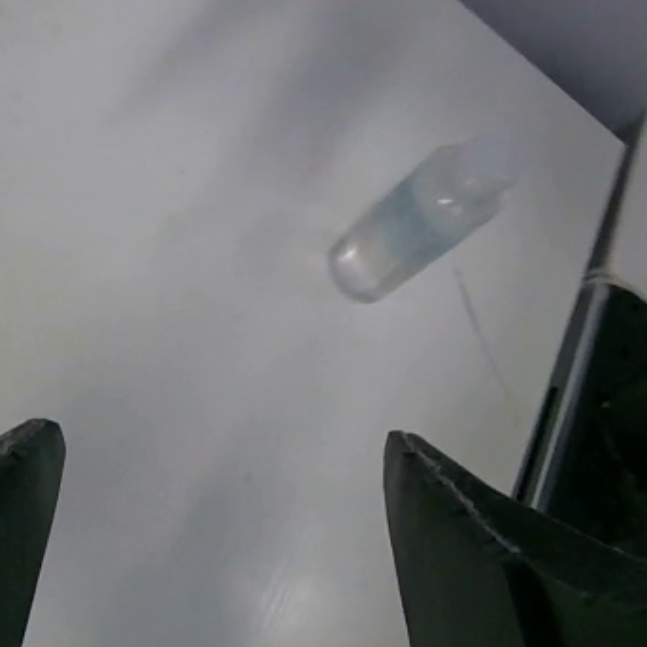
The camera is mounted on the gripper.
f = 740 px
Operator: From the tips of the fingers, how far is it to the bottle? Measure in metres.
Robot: 0.221m
